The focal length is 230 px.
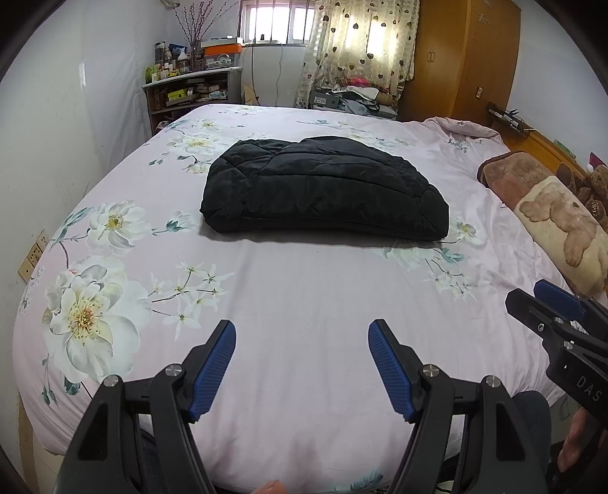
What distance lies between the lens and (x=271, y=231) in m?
0.41

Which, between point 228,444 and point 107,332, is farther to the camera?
point 107,332

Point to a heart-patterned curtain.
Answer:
(364, 42)

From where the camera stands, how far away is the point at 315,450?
7.74 inches

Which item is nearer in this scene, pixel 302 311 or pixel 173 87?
pixel 302 311

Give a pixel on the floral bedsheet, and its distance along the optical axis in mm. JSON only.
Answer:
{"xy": [304, 289], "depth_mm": 341}

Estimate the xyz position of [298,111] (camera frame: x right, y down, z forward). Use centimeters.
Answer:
(-1.0, -78.2, 104.7)

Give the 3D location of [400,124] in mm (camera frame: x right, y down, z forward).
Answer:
(588, -802, 1110)

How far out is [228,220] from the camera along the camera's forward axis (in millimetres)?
373

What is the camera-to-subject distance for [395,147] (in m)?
0.81

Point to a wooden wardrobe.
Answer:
(467, 57)

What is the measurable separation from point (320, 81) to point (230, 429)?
2.16 m

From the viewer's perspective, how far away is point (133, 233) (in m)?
0.35

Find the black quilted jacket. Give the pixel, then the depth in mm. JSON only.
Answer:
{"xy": [323, 190], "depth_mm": 377}

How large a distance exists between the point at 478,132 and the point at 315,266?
1.37 metres

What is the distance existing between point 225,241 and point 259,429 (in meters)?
0.29

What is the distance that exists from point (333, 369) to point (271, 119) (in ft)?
3.26

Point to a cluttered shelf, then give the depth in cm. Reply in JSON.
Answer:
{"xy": [189, 91], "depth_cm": 129.0}

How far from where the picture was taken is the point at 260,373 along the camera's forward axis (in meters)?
0.25

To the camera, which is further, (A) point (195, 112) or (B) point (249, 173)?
(A) point (195, 112)

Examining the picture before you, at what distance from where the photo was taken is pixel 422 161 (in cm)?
74.7

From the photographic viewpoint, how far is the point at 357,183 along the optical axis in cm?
38.6
